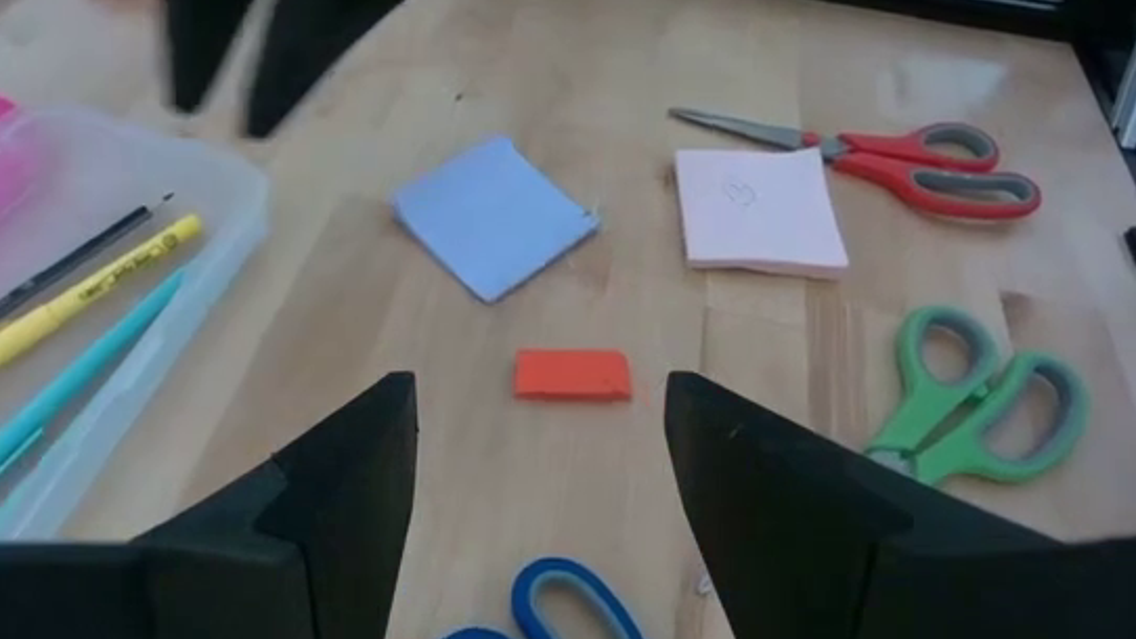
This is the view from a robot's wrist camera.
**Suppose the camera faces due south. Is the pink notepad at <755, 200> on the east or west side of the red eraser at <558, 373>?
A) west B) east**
A)

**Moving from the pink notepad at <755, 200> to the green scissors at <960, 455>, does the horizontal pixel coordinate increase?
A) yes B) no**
A)

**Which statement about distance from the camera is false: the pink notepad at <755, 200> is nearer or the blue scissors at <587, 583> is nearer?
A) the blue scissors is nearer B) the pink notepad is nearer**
B)

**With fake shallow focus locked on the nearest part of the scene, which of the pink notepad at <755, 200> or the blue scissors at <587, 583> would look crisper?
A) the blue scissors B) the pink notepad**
A)

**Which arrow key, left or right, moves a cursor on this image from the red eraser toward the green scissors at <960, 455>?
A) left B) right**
B)

